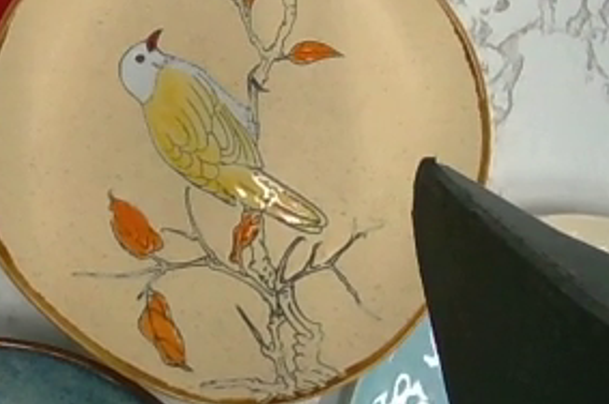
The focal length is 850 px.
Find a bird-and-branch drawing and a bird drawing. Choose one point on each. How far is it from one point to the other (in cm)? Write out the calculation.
Bird-and-branch drawing: pixel (276, 248), depth ≈ 33.4 cm
Bird drawing: pixel (205, 132), depth ≈ 33.3 cm
Difference in the image plane ≈ 5.4 cm
Depth difference = 33.4 - 33.3 = 0.1 cm
Distance = √(difference in the image plane² + depth difference²) = √(5.4² + 0.1²) = 5.4 cm
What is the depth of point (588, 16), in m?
0.380
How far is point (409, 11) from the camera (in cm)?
34.3
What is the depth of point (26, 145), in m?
0.315
